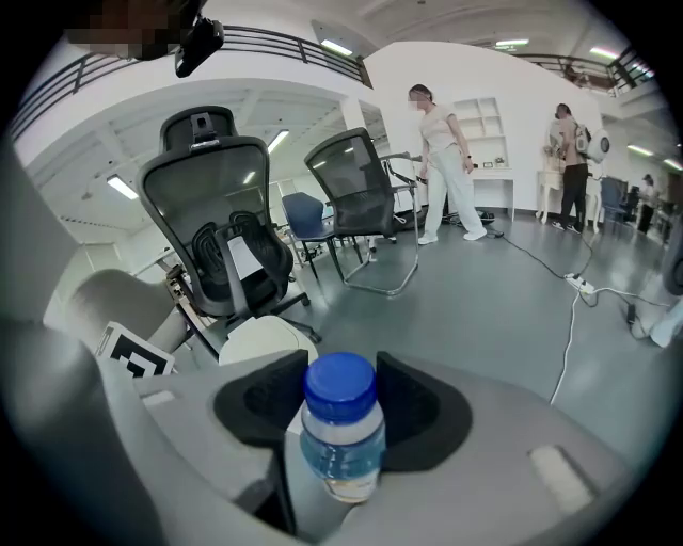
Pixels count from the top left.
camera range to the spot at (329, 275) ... 155.1 centimetres
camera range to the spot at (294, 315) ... 112.1 centimetres
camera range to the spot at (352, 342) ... 78.7 centimetres
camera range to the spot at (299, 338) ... 36.5 centimetres
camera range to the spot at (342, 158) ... 76.7 centimetres
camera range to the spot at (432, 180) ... 136.8 centimetres
